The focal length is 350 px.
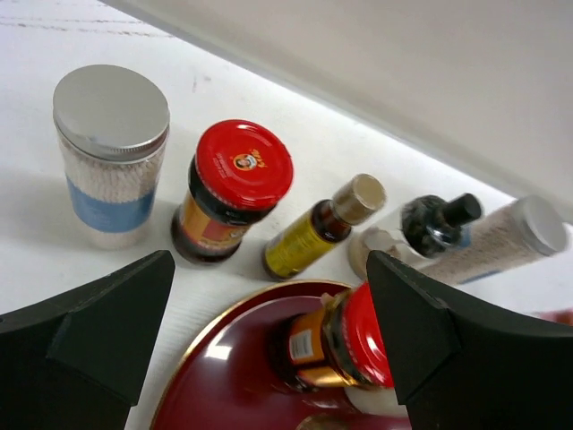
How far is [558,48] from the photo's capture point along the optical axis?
0.41 metres

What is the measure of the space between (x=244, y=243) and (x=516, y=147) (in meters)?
0.47

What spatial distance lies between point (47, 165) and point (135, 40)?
0.623ft

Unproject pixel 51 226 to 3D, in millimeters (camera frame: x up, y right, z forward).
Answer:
(-5, -189, 285)

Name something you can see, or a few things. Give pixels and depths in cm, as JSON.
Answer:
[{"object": "red-lidded jar", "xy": [235, 192], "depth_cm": 21.2}, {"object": "slim yellow-labelled bottle", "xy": [315, 231], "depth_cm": 26.5}]

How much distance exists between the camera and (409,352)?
4.00 inches

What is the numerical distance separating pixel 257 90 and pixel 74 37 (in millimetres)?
208

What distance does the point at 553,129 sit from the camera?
0.50m

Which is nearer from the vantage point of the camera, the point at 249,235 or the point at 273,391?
the point at 273,391

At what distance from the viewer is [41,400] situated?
0.231ft

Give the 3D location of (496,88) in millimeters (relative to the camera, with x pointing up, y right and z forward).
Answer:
(176, 289, 461)

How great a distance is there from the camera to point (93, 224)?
0.830ft

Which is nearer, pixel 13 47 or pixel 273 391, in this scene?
pixel 273 391

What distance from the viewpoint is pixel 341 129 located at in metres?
0.48

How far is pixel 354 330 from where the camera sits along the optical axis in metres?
0.20

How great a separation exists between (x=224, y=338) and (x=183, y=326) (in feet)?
0.12

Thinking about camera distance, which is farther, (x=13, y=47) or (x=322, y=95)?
(x=322, y=95)

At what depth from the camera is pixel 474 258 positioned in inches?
13.86
